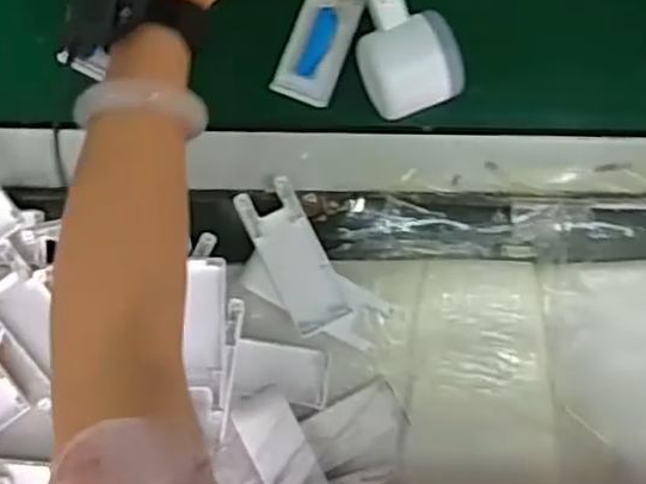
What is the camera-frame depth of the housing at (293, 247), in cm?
52.1
